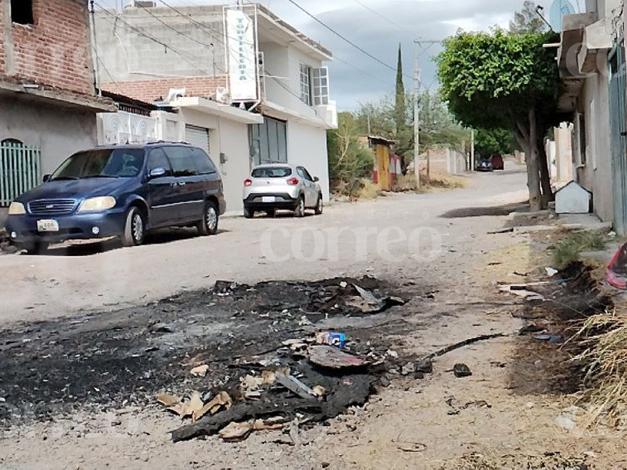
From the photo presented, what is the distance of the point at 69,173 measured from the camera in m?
13.7

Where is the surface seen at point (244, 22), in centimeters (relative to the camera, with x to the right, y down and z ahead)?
(-234, -724, 2650)

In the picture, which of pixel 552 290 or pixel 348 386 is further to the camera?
pixel 552 290

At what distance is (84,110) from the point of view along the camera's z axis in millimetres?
16786

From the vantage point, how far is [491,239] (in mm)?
13250

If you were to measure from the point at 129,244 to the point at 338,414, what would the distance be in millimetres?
9444

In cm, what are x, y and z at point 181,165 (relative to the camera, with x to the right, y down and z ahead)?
(-257, -134, 1524)

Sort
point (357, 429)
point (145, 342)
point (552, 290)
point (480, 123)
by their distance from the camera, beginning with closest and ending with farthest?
point (357, 429) < point (145, 342) < point (552, 290) < point (480, 123)

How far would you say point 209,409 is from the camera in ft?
14.2

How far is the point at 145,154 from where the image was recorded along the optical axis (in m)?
14.1

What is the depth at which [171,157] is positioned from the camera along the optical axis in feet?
49.1

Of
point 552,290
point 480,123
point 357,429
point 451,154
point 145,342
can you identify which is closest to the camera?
point 357,429

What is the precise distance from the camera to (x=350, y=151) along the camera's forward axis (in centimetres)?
3917

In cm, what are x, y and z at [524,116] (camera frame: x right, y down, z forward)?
(555, -312, 2018)

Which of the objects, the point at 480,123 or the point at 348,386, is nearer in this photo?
the point at 348,386

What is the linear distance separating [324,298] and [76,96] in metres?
10.1

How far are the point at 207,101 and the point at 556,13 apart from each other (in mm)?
10681

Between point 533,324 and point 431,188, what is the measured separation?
41847 millimetres

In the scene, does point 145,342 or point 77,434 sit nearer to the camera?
point 77,434

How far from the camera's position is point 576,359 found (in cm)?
445

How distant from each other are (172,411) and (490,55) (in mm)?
15169

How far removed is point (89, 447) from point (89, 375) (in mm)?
1291

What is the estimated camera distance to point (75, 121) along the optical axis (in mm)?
16779
